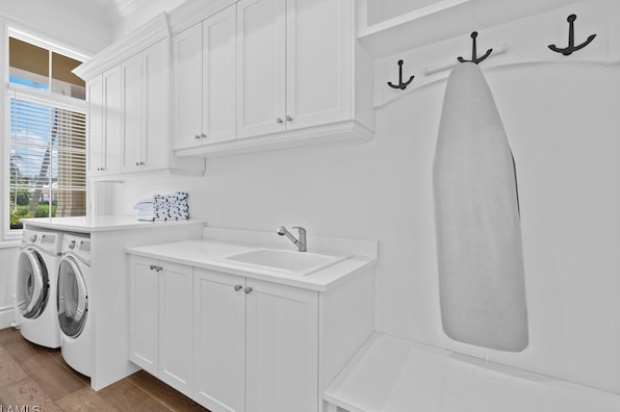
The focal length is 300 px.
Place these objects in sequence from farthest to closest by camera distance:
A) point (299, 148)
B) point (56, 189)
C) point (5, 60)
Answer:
point (56, 189), point (5, 60), point (299, 148)

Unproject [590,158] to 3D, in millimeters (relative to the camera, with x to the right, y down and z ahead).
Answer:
(1153, -196, 1255)

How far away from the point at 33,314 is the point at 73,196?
1.48 meters

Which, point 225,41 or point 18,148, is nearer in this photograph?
point 225,41

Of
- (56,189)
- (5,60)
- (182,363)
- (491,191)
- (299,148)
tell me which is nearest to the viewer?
(491,191)

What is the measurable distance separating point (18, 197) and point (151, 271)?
6.99 ft

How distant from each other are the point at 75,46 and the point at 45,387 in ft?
10.7

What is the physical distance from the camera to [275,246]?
207cm

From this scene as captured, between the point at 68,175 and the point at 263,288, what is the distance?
319 cm

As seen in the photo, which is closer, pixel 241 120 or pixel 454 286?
pixel 454 286

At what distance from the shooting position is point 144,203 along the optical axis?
8.19 feet

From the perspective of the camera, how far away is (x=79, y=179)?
334 centimetres

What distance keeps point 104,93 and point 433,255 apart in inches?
124

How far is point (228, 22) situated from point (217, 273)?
1.58 meters

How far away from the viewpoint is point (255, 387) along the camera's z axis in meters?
1.38

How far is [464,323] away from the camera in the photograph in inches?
48.8

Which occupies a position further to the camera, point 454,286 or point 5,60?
point 5,60

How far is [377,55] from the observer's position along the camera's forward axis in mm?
1643

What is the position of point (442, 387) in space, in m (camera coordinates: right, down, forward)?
(0.55, 0.75, 1.26)

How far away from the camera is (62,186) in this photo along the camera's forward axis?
317 cm

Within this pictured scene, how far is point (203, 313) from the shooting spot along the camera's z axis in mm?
1569

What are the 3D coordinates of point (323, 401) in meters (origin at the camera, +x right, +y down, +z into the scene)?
(0.05, 0.78, 1.21)

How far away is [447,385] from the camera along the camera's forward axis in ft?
4.19
